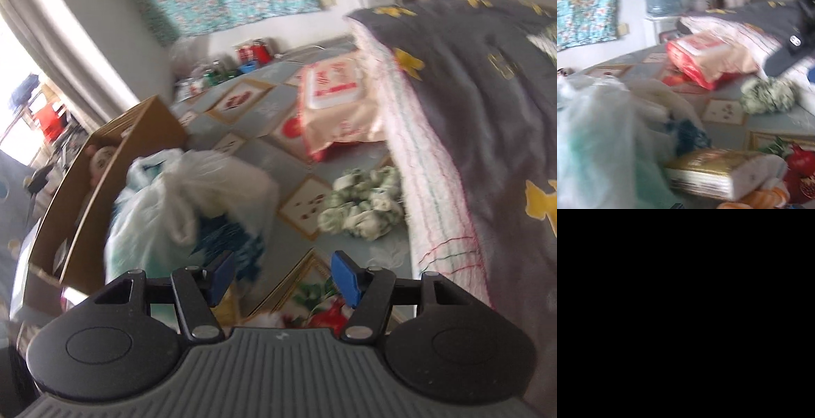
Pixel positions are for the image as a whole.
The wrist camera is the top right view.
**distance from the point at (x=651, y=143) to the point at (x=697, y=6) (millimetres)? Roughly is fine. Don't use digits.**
One thousand eight hundred six millimetres.

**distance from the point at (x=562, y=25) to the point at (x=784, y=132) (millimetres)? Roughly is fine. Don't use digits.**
One thousand eight hundred thirty millimetres.

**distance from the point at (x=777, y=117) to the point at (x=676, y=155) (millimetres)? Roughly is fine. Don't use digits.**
One hundred sixty-seven millimetres.

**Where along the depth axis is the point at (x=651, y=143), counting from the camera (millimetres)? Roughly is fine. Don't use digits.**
Two hundred nineteen millimetres.

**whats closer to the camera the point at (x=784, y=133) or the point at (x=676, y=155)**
The point at (x=676, y=155).

